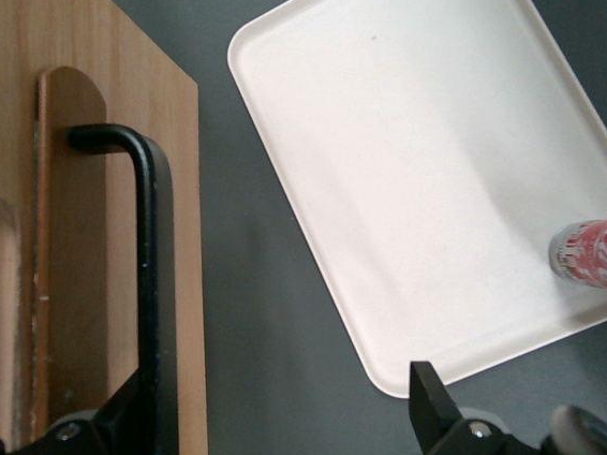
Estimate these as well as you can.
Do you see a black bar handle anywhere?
yes
